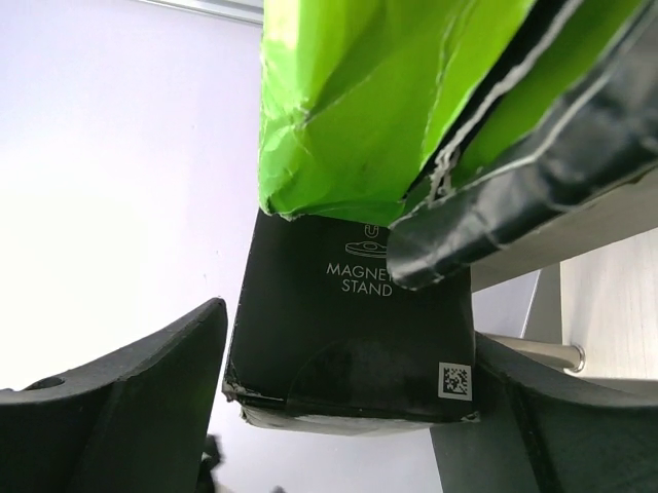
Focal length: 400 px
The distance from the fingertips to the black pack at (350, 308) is 0.053 m.
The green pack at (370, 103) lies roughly 0.108 m from the fingertips.
